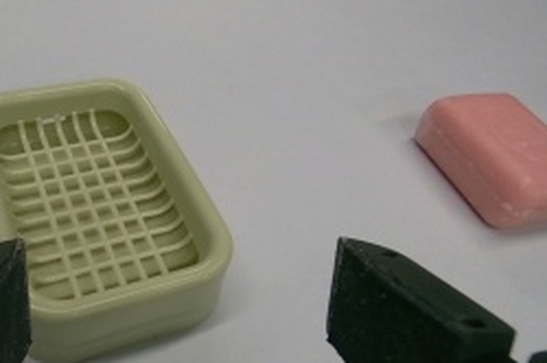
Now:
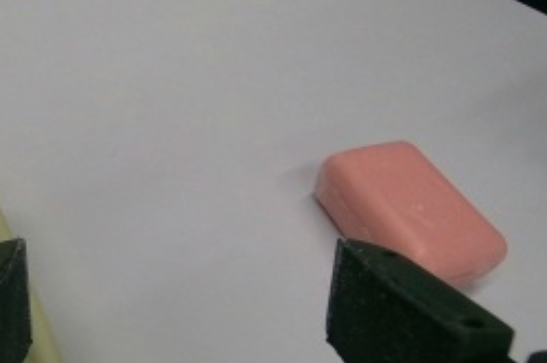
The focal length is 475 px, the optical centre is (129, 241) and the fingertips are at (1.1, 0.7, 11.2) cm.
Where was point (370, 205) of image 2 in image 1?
[476, 141]
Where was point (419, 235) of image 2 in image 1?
[524, 166]
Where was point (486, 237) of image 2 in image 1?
out of view
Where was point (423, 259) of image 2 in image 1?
[528, 187]
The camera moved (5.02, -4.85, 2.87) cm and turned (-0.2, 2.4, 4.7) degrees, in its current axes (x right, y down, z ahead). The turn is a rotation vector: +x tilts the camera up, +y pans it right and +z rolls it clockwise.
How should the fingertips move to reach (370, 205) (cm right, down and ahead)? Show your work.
Match in image 1: (476, 141)
Lens distortion: small
With the camera's turn undone = (476, 141) rotated by (0.2, -2.4, -4.7) degrees = (438, 116)
Shift in y = 116 − 205 = -89 px
Pixels from centre = 116 − 241 = -125 px
Depth = (focal length × move down − pixels from centre × move ahead) ÷ shift = (475 × (-4.85) − (-125) × 2.87) ÷ (-89) = (-2303.75 − (-358.75)) ÷ (-89) = -1945 ÷ (-89) = 21.9 cm
Right of the camera = (x − centre x) × depth ÷ focal length = (370 − 129) × 21.9 ÷ 475 = 11.1 cm
Down from the camera = (y − centre y) × depth ÷ focal length = (205 − 241) × 21.9 ÷ 475 = -1.7 cm
Offset = (right, down, depth) − fingertips = (11.1, -1.7, 21.9) − (1.1, 0.7, 11.2) = (10.0, -2.4, 10.7) cm
If I closed now, would that point be between the fingertips? no
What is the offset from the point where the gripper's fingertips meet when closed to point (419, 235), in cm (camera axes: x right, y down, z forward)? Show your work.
Match in image 1: (524, 166)
Lens distortion: small
With the camera's turn undone = (524, 166) rotated by (0.2, -2.4, -4.7) degrees = (485, 136)
Shift in y = 136 − 235 = -99 px
Pixels from centre = 136 − 241 = -105 px
Depth = (focal length × move down − pixels from centre × move ahead) ÷ shift = (475 × (-4.85) − (-105) × 2.87) ÷ (-99) = (-2303.75 − (-301.35)) ÷ (-99) = -2002.4 ÷ (-99) = 20.2 cm
Right of the camera = (x − centre x) × depth ÷ focal length = (419 − 129) × 20.2 ÷ 475 = 12.3 cm
Down from the camera = (y − centre y) × depth ÷ focal length = (235 − 241) × 20.2 ÷ 475 = -0.3 cm
Offset = (right, down, depth) − fingertips = (12.3, -0.3, 20.2) − (1.1, 0.7, 11.2) = (11.2, -1.0, 9.0) cm
If I closed now, would that point be between the fingertips? no
